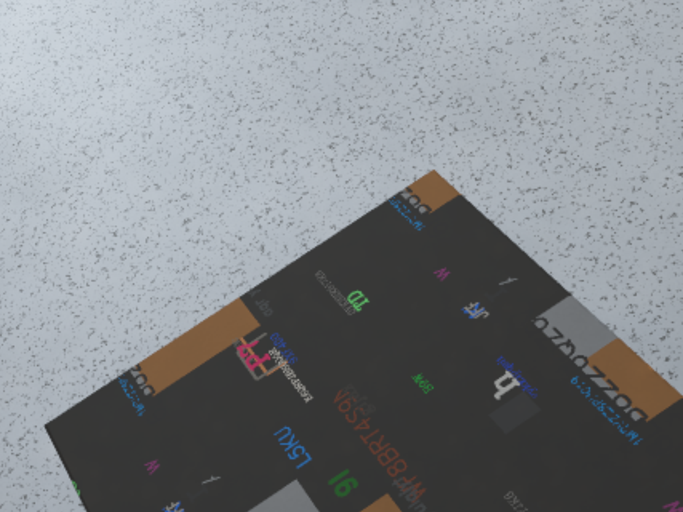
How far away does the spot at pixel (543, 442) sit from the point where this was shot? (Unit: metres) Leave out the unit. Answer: 0.245
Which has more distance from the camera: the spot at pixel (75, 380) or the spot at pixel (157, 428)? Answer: spot at pixel (75, 380)
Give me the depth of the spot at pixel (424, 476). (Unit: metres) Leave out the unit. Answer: 0.248
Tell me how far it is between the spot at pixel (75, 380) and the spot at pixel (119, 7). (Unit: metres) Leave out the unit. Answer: 0.192
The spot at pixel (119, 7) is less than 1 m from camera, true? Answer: yep
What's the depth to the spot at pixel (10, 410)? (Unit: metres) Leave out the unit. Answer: 0.397
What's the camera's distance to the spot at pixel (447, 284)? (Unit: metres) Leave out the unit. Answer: 0.277
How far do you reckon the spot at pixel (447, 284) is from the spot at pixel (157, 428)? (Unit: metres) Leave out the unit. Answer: 0.067
